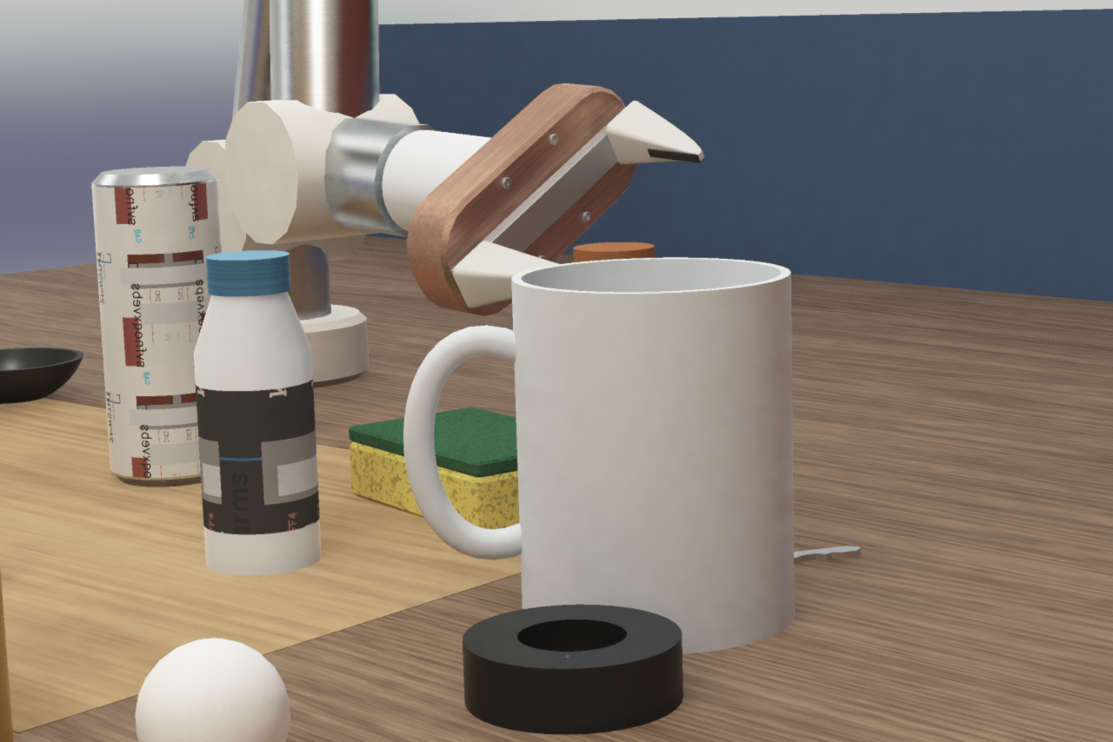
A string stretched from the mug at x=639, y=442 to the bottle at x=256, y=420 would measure 17.1 cm.
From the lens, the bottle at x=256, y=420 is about 75.8 cm away.
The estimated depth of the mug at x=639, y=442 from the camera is 65.0 cm.
